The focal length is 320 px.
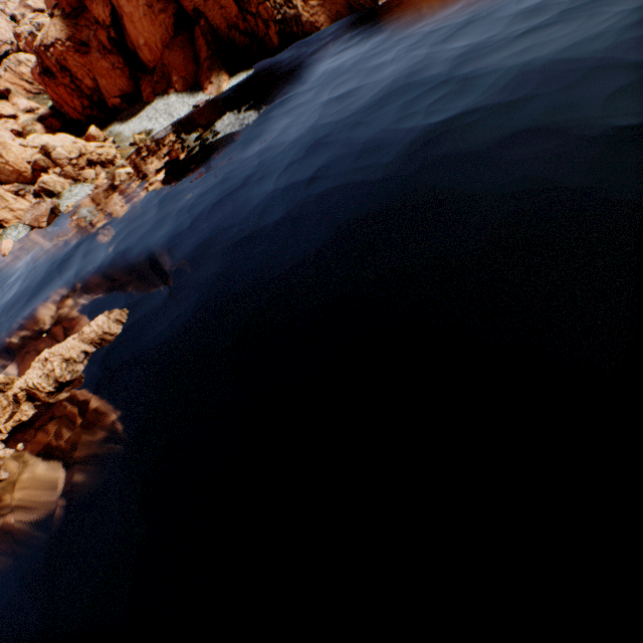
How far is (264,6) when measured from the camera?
4175 cm

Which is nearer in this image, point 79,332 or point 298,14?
point 79,332

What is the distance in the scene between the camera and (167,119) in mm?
45906

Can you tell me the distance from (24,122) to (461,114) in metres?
86.2

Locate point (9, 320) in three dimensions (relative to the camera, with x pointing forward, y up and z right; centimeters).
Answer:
(2305, 4, -2236)

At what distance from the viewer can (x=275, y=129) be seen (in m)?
25.6

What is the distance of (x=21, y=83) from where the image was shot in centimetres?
7144

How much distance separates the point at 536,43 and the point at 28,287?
125ft

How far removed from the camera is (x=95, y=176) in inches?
1604

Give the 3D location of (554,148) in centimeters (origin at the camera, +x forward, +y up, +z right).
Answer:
(1180, 636, 853)

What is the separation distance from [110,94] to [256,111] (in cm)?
4651

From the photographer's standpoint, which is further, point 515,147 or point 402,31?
point 402,31

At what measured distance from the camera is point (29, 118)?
215ft

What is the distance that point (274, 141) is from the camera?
944 inches

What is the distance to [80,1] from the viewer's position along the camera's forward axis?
53.8 meters

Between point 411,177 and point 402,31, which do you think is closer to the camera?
point 411,177

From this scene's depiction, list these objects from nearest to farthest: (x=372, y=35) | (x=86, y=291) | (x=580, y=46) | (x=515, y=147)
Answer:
1. (x=515, y=147)
2. (x=580, y=46)
3. (x=86, y=291)
4. (x=372, y=35)

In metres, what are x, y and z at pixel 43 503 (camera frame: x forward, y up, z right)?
(11.08, -6.28, -9.57)

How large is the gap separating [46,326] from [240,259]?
14.0 m

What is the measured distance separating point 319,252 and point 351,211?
8.65 feet

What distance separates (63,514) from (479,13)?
3708cm

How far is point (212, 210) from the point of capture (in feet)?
68.1

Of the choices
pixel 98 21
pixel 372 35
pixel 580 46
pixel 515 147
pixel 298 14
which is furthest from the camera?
pixel 98 21
